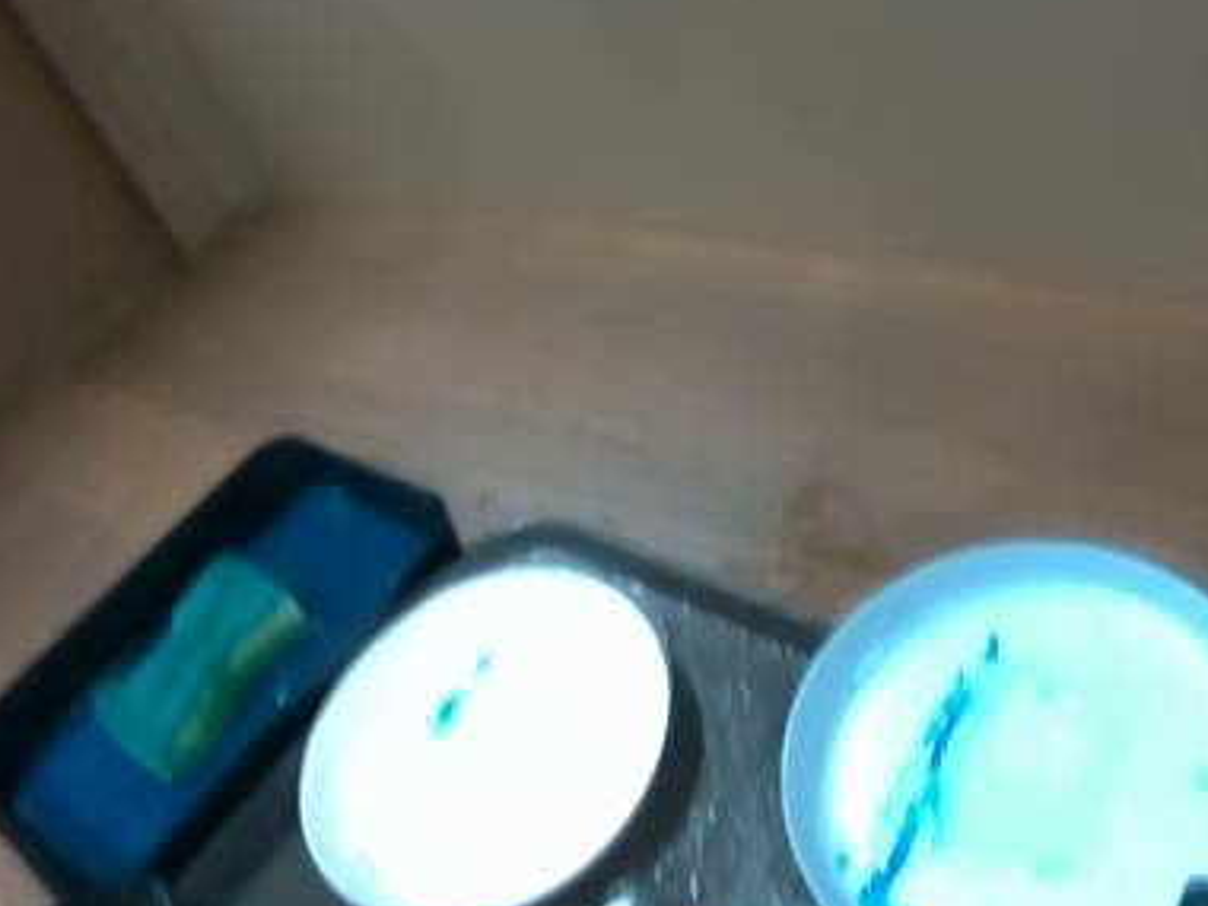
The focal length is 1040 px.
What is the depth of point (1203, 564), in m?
0.450
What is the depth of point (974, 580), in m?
0.433
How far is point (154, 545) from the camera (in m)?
0.685
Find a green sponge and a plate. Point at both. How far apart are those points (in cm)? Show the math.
Green sponge: pixel (166, 704), depth ~ 54.0 cm
Plate: pixel (1050, 745), depth ~ 39.6 cm
Gap across the image ~ 41.1 cm
Depth gap = 54.0 - 39.6 = 14.4 cm
Distance = sqrt(gap across the image**2 + depth gap**2) = sqrt(41.1**2 + 14.4**2) = 43.5 cm
